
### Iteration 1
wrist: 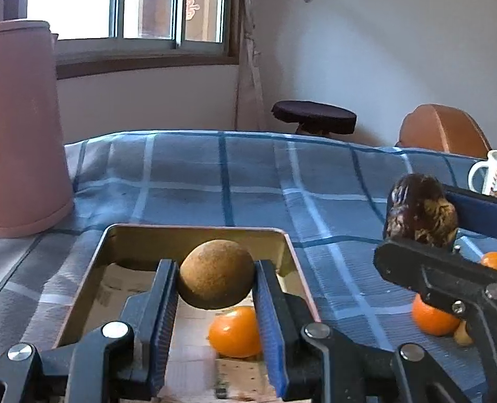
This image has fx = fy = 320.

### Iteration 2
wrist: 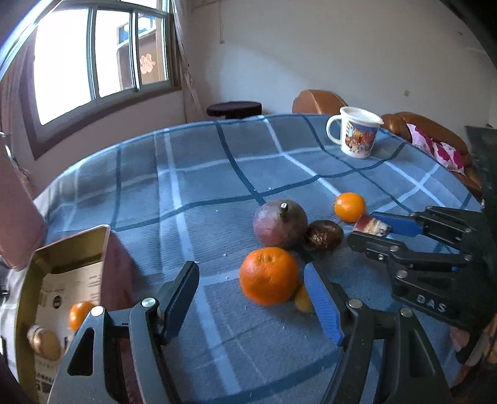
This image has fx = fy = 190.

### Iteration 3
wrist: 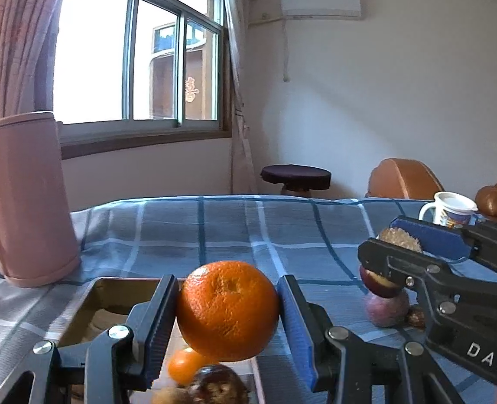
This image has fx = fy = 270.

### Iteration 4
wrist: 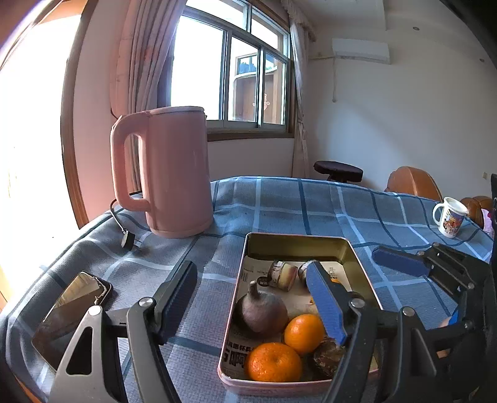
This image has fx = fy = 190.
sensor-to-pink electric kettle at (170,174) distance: 28.8 cm
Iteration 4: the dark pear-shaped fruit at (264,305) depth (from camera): 15.0 cm
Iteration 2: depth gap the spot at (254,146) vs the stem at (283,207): 20.6 cm
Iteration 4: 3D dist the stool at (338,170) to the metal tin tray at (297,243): 199.3 cm
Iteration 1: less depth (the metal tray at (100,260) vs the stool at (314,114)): The metal tray
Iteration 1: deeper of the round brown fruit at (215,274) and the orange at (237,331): The orange
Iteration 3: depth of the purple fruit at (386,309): 22.7 cm
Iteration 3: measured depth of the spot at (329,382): 6.3 cm
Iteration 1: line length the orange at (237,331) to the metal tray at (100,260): 11.5 cm
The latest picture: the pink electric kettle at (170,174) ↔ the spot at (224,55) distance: 147.7 cm
